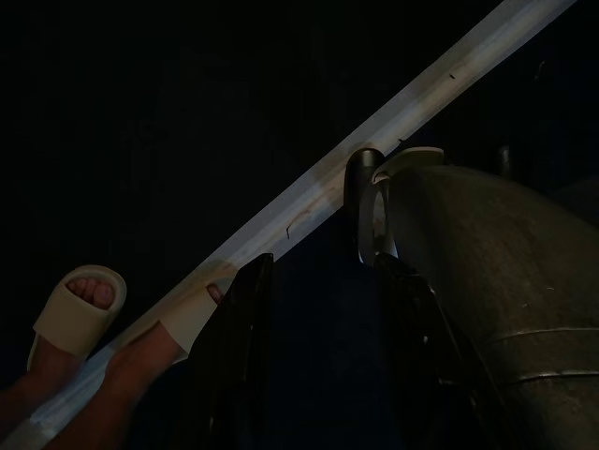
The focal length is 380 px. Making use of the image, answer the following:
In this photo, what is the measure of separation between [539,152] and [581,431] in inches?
22.96

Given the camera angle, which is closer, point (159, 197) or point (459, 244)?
point (459, 244)

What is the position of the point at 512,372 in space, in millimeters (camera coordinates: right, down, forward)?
(50, 35, 90)

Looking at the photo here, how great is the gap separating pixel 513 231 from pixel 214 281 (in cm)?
51.3

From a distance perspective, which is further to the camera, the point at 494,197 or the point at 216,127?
the point at 216,127

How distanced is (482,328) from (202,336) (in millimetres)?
72

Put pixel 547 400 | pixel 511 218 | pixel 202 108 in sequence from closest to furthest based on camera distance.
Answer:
pixel 547 400 < pixel 511 218 < pixel 202 108

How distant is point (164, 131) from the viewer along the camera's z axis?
1.854 feet

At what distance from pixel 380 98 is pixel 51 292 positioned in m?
0.593

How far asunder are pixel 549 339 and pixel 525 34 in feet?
1.920

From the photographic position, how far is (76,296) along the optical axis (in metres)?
0.560

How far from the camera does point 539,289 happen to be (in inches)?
4.15

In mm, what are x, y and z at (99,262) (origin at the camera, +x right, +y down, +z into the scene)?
(-320, 60, 598)

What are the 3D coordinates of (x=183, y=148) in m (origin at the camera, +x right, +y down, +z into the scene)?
(-0.178, -0.113, 0.571)

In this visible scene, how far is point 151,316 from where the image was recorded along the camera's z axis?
608 mm

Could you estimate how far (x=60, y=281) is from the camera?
565mm

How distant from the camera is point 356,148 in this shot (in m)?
0.572

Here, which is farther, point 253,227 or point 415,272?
point 253,227

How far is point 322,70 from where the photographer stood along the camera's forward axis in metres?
0.552

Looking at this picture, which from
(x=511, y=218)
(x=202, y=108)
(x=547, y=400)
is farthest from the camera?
(x=202, y=108)

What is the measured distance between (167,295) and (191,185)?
0.182 meters

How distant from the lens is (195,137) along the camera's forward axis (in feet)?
1.862

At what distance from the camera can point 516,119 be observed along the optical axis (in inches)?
21.88
